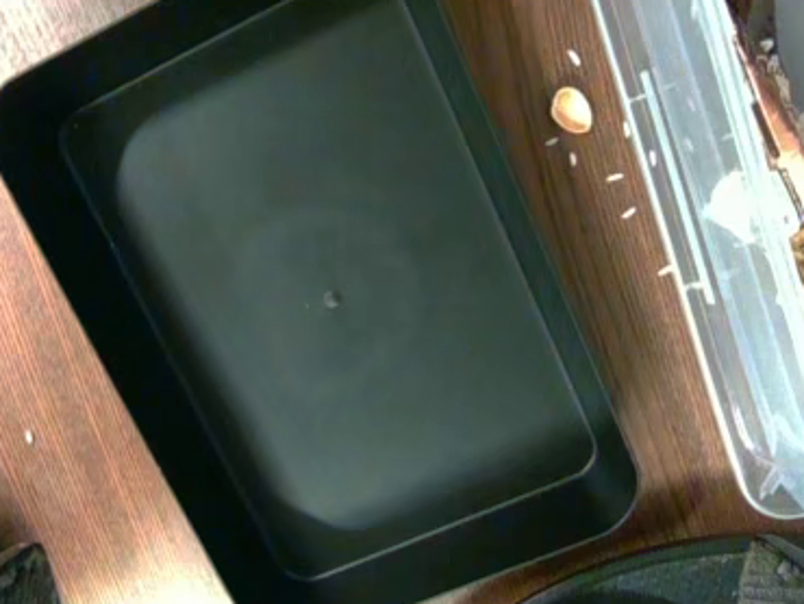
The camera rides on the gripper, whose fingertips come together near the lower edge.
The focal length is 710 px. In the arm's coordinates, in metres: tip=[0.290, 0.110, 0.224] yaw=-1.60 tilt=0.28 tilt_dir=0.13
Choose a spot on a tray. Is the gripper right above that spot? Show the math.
Tray: pixel (250, 155)
Where the gripper would land: (425, 313)
Offset right in the picture ~ -0.079 m
Offset up in the picture ~ 0.070 m
Picture right, in the arm's axes = (cos(yaw), sin(yaw)) = (cos(-1.60), sin(-1.60)) = (-0.029, -1.000)
Picture up, in the arm's axes = (-sin(yaw), cos(yaw)) = (1.000, -0.029)
Move = offset right * picture right + offset up * picture up = -0.079 * (-0.029, -1.000) + 0.070 * (1.000, -0.029) = (0.072, 0.077) m
New position = tip + move = (0.290, 0.110) + (0.072, 0.077) = (0.362, 0.187) m
Distance to move = sqrt(0.072**2 + 0.077**2) = 0.105 m
Lined up (within 0.02 m)? 0.105 >= 0.02, so no
